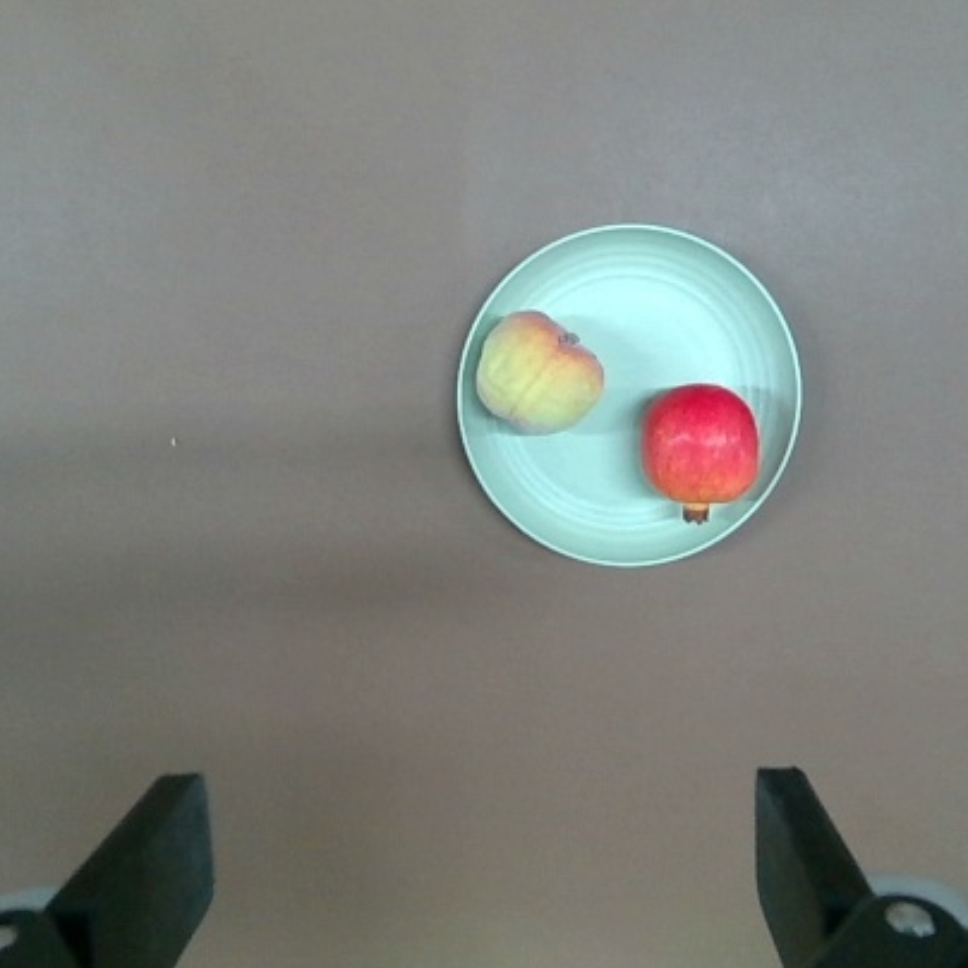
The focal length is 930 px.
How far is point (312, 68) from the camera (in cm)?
60.5
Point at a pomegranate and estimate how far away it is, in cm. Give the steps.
Location: (700, 427)
Edges: (662, 393), (737, 496)
Size in the image = sqrt((737 - 662)^2 + (496 - 393)^2) = 127 px
True size: about 7.8 cm
Distance from the camera = focal length * true size / size in the image = 930 * 7.8 / 127 = 57.1 cm
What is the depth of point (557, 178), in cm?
60.9
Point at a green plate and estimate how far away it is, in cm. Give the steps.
Location: (669, 312)
Edges: (456, 396), (799, 396)
Size in the image = 799 - 456 = 343 px
True size: about 22.6 cm
Distance from the camera = focal length * true size / size in the image = 930 * 22.6 / 343 = 61.3 cm
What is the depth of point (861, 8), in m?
0.583
